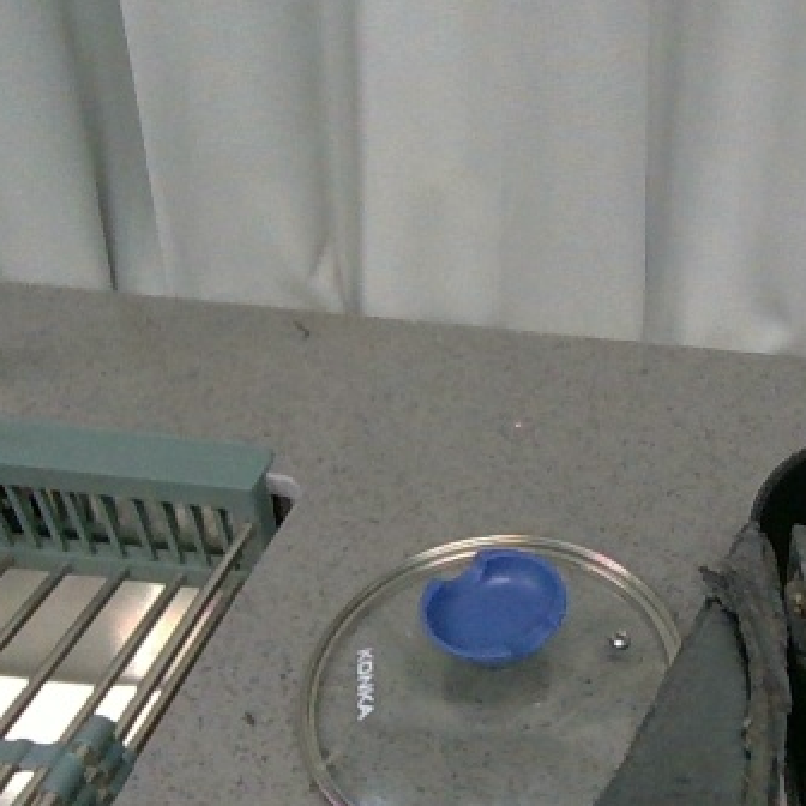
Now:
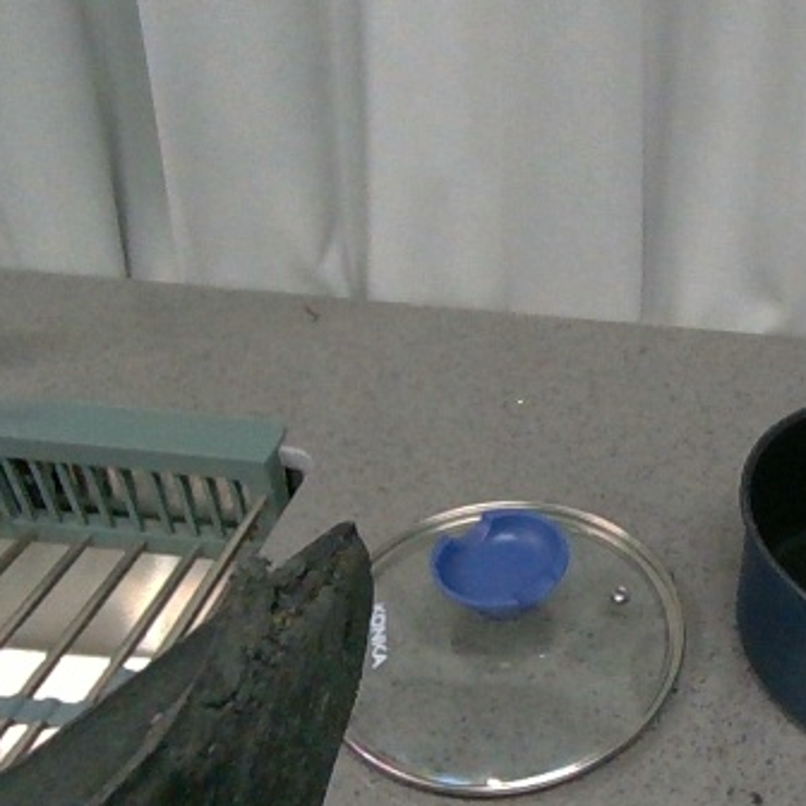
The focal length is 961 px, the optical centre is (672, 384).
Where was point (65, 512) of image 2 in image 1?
[44, 537]
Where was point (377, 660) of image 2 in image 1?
[363, 712]
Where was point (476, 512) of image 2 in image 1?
[469, 547]
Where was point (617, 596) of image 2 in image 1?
[617, 641]
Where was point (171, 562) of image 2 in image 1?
[155, 590]
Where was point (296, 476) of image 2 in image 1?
[284, 504]
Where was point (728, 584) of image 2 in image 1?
hidden
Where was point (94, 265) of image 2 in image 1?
[79, 276]
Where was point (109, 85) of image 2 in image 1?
[93, 92]
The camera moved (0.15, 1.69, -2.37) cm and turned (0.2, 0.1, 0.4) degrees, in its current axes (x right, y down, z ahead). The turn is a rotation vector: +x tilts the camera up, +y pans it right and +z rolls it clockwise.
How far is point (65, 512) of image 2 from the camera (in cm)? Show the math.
Match in image 1: (44, 537)
Lens distortion: small
Without the rotation = (44, 537) rotated by (-0.2, -0.1, -0.4) degrees = (42, 545)
Disparity in y = 545 - 512 = 33 px
Pixels from centre = 545 - 384 = 161 px
Depth = (focal length · move down - pixels from centre · move ahead) / disparity = (961 · 1.69 - 161 · (-2.37)) / 33 = (1624.09 - (-381.57)) / 33 = 2005.66 / 33 = 60.8 cm
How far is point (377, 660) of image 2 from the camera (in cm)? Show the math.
Match in image 1: (363, 712)
Lens distortion: small
Without the rotation = (363, 712) rotated by (-0.2, -0.1, -0.4) degrees = (363, 718)
Disparity in y = 718 - 660 = 58 px
Pixels from centre = 718 - 384 = 334 px
Depth = (focal length · move down - pixels from centre · move ahead) / disparity = (961 · 1.69 - 334 · (-2.37)) / 58 = (1624.09 - (-791.58)) / 58 = 2415.67 / 58 = 41.6 cm
